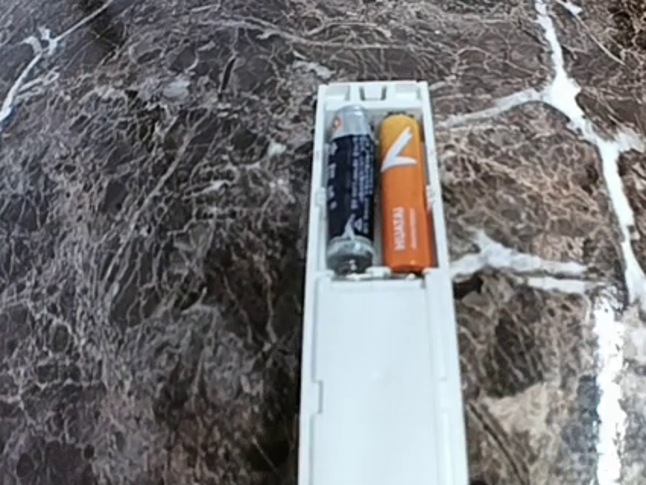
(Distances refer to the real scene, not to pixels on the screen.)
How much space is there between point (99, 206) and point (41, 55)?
0.11 meters

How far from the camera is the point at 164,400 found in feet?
0.39

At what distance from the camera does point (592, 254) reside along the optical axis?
12.3 cm

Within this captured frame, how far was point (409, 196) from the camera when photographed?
0.360 feet

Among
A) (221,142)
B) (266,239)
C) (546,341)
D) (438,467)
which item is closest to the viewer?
(438,467)

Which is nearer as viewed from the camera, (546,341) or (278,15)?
(546,341)

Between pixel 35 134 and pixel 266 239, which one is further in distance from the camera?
pixel 35 134

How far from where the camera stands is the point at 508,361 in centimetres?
11.2

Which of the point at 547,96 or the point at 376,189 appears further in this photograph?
the point at 547,96

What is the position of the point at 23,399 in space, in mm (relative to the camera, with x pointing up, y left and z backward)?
(-42, 81, -121)

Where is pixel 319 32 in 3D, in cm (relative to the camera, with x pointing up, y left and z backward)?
(7.8, 0.2, -18.3)

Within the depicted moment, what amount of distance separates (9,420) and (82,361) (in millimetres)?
28

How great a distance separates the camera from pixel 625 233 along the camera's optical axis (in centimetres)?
12.4

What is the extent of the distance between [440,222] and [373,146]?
0.03m

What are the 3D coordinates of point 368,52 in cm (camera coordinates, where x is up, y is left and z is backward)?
(6.6, -1.5, -17.4)

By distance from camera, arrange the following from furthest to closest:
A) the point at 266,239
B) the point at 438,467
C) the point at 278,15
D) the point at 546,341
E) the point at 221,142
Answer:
the point at 278,15 > the point at 221,142 > the point at 266,239 > the point at 546,341 > the point at 438,467

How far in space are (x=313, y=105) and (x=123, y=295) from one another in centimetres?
8.2

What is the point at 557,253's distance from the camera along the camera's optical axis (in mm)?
124

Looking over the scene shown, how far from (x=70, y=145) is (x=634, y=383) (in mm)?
188

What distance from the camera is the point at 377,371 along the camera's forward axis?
9.0 centimetres

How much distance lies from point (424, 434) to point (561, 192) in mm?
84

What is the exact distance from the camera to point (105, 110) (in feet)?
0.58

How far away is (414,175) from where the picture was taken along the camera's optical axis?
11.3 centimetres
